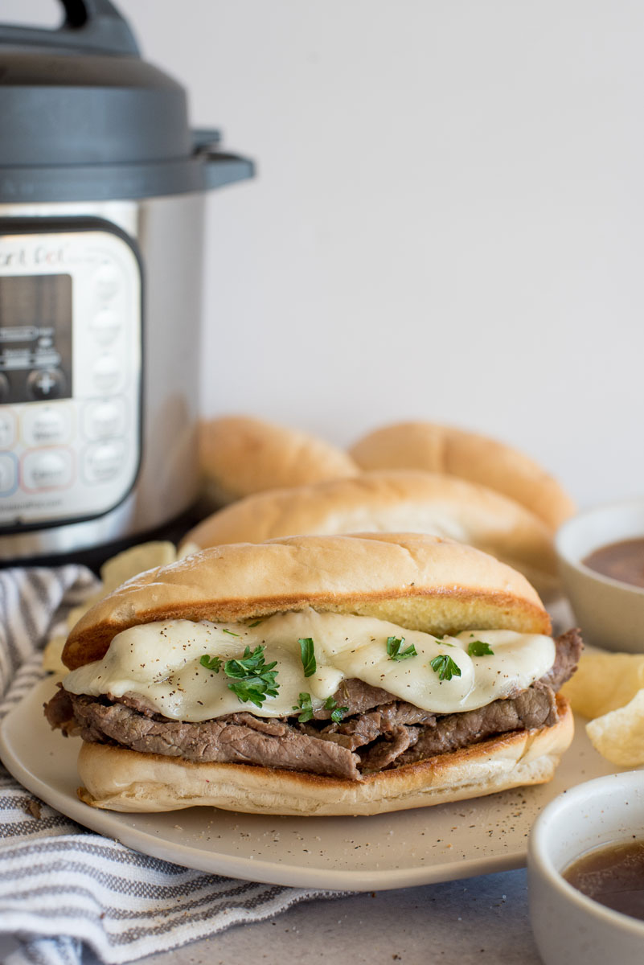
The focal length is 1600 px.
The sliced roast beef seen at 319,738 and the melted white cheese seen at 338,660 sit about 2.6 cm from each other.
The french dip sandwich seen at 315,680 lies at roughly 52.1 cm from the camera.
As far as I can tell, the melted white cheese seen at 338,660 is 52.8 cm from the camera.
The camera sees the bottom half of bun seen at 317,791 at a depth of 52.0 cm.
Along the camera's viewing axis, the sliced roast beef seen at 319,738 is 52.6 cm out.
Measured from the camera, the top half of bun seen at 325,587 is 52.9 cm away.
The point at 118,732 sits 51.8 cm from the camera.
Of the point at 309,593 and the point at 77,466, the camera is closer to the point at 309,593.
